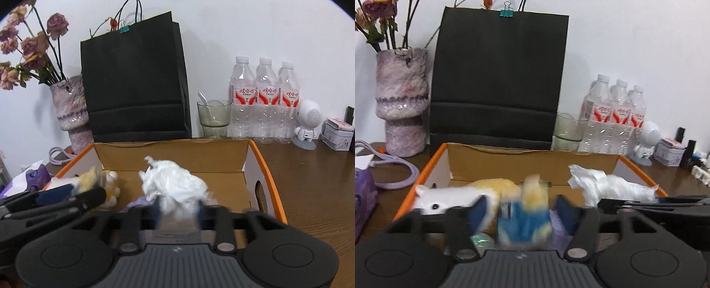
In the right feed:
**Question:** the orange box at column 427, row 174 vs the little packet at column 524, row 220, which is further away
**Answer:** orange box

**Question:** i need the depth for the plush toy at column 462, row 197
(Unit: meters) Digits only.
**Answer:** 0.162

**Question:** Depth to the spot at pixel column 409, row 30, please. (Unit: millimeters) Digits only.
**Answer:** 348

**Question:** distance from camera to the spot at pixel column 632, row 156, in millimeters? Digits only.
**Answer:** 547

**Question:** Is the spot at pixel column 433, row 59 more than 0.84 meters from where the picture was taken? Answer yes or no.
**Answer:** no

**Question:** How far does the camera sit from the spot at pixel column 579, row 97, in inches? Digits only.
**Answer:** 19.4

